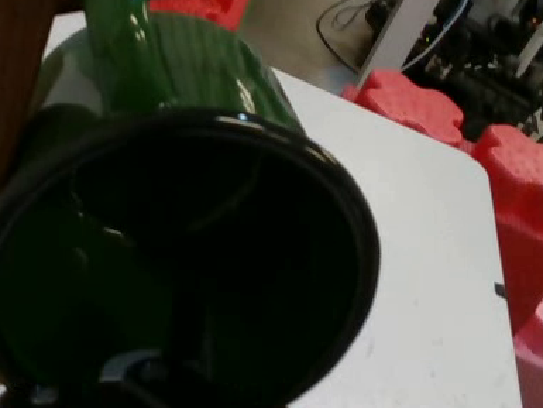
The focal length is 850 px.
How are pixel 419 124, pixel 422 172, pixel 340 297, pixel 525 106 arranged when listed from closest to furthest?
pixel 340 297 → pixel 422 172 → pixel 419 124 → pixel 525 106

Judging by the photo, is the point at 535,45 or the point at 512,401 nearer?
the point at 512,401

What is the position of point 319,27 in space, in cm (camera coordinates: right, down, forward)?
(12.7, -46.7, 224.0)

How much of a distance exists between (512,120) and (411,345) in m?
1.597

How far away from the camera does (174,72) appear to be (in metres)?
0.184

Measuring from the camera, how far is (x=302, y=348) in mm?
217

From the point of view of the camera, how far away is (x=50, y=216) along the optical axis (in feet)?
0.782

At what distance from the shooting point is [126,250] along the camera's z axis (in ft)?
0.836

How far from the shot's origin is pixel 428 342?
586mm

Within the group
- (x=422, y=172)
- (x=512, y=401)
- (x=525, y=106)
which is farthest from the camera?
(x=525, y=106)

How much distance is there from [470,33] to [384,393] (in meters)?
1.666

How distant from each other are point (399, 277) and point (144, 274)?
1.317 ft

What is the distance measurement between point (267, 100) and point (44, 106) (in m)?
0.052

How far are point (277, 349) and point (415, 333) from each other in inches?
15.00

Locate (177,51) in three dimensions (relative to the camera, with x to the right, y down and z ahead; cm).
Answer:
(-2.2, -3.5, 19.5)

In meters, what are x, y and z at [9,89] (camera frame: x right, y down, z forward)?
(-0.055, -0.024, 0.177)

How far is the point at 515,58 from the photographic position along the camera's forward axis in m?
2.119

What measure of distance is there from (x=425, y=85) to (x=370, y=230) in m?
1.949

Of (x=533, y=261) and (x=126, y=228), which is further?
(x=533, y=261)

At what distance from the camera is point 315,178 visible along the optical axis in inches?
7.04

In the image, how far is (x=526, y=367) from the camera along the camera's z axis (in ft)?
3.435

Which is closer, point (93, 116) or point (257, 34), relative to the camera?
point (93, 116)

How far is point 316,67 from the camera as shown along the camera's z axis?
2.061 metres
